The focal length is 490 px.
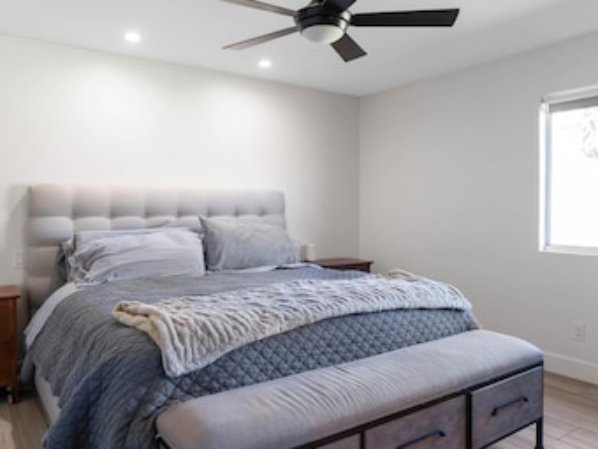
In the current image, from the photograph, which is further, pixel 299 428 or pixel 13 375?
pixel 13 375

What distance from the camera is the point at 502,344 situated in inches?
91.0

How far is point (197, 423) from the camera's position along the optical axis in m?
1.48

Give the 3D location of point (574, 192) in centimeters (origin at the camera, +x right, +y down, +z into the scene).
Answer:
(204, -23, 352)

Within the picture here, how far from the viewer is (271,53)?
369 cm

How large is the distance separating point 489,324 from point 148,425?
10.1 feet

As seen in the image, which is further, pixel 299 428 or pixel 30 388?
pixel 30 388

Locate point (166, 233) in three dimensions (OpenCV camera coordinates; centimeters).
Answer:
(-93, 6, 349)

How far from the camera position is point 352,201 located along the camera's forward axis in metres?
5.15

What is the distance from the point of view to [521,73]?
362cm

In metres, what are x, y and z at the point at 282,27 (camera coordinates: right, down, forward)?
(-0.10, -1.28, 3.17)

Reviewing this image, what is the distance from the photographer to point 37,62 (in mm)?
3431

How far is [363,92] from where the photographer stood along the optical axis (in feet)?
16.3

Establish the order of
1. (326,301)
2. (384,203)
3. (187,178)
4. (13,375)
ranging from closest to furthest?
(326,301) < (13,375) < (187,178) < (384,203)

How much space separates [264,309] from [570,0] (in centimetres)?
243

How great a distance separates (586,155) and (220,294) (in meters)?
2.81

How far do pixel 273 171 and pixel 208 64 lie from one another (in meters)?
1.11

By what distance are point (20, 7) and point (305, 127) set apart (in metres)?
2.53

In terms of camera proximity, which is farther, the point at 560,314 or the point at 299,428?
the point at 560,314

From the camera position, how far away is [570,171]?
354 cm

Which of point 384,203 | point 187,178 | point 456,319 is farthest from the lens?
point 384,203

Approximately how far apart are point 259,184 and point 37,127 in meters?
1.80

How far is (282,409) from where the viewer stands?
1.58 meters
